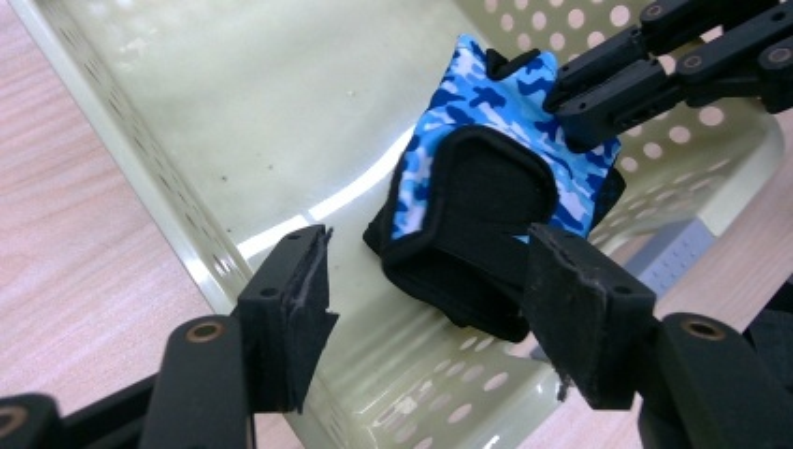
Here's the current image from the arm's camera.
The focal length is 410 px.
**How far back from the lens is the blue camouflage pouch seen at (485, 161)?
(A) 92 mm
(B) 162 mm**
(B)

